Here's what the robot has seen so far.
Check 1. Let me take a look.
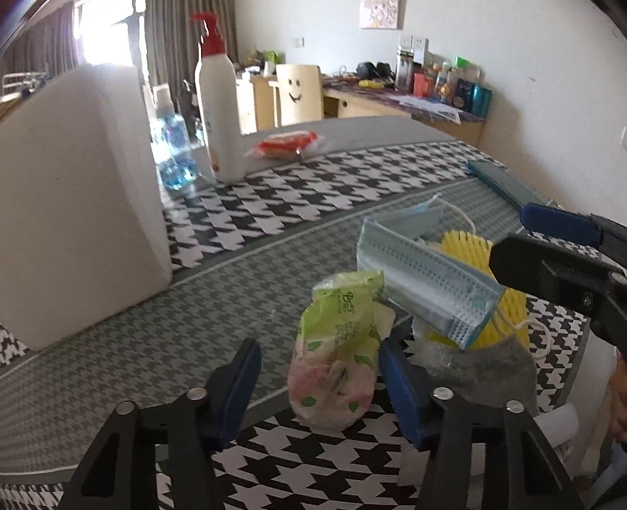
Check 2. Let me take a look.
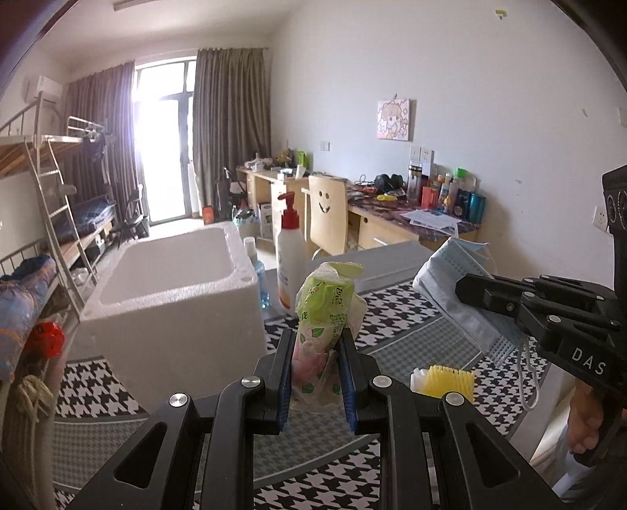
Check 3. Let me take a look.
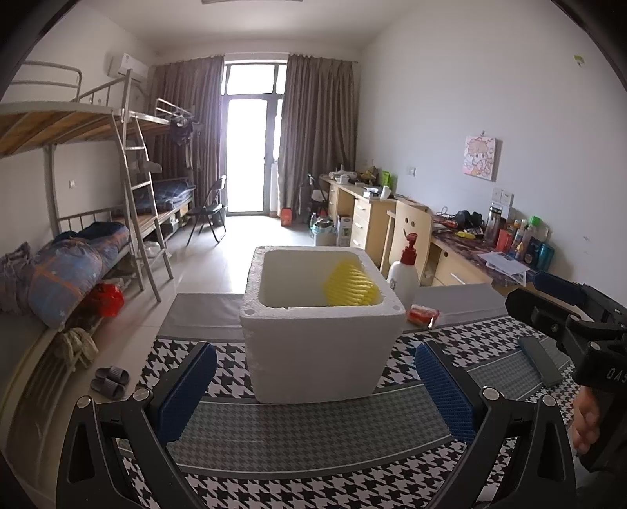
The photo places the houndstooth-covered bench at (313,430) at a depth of 26.6 centimeters.
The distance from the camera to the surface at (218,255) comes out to 242.9 centimeters.
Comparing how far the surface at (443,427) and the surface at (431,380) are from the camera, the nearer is the surface at (431,380).
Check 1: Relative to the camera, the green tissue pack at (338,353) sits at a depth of 10.7 centimeters.
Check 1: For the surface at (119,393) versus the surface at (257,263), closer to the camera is the surface at (119,393).
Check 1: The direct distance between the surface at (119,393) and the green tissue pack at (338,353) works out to 13.7 centimeters.
